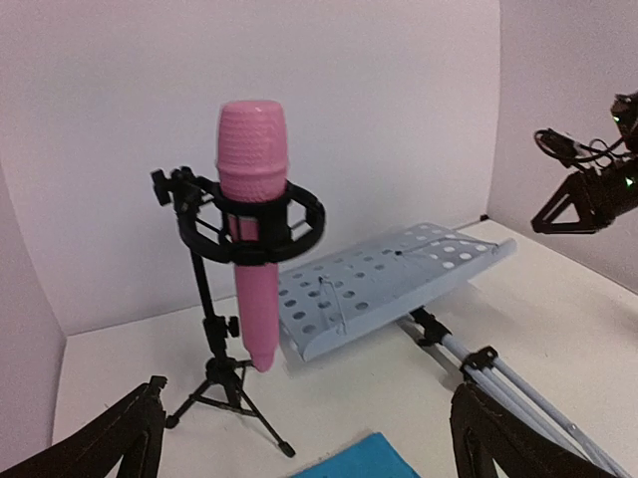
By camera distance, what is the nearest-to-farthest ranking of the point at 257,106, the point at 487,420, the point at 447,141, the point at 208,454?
the point at 487,420, the point at 257,106, the point at 208,454, the point at 447,141

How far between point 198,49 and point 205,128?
132mm

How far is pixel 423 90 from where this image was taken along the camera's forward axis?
0.673m

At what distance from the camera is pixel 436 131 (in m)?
0.734

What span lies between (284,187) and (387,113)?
531mm

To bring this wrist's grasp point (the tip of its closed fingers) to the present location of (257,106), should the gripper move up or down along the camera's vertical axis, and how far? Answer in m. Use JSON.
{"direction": "up", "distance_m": 0.123}

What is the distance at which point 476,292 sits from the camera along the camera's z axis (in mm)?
610

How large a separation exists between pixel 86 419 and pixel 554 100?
115.1 cm

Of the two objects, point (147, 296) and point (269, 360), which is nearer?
point (269, 360)

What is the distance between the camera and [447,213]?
0.857 m

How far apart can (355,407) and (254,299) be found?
256 mm

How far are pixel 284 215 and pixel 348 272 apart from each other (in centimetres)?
40.8

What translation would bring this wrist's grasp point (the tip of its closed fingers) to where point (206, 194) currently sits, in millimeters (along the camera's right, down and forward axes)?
(-73, -80, 140)

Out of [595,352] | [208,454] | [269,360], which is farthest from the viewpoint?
[595,352]

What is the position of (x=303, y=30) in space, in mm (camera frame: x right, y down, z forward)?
(-10, -350, 513)

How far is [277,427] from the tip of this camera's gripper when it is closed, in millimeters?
342

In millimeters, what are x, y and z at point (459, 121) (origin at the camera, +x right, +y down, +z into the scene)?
(371, -277, 757)

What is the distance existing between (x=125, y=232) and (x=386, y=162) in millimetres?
532

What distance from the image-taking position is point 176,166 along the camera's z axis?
0.515 m

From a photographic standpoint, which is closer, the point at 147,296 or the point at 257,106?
the point at 257,106

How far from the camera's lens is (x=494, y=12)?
679mm

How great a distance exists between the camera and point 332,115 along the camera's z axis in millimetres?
604

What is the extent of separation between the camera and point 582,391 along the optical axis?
0.351 m

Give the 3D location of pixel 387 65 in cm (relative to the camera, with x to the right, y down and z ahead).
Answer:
(15.5, -33.7, 61.0)

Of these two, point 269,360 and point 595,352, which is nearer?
point 269,360

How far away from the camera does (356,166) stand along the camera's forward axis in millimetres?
671

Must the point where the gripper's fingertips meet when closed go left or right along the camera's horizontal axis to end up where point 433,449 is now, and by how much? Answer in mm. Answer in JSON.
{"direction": "right", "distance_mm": 147}
